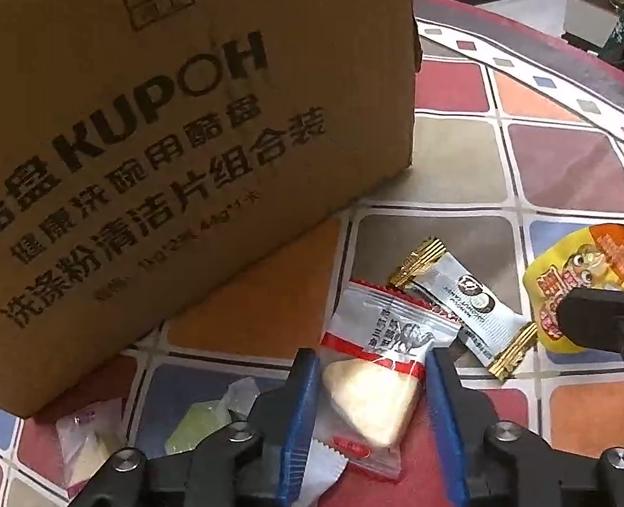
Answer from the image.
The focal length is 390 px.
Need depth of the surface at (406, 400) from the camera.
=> 112 millimeters.
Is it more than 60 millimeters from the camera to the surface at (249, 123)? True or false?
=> True.
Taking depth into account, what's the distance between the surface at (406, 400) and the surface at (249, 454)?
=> 57 millimeters.
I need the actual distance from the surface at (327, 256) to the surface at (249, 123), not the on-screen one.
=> 68 millimeters.
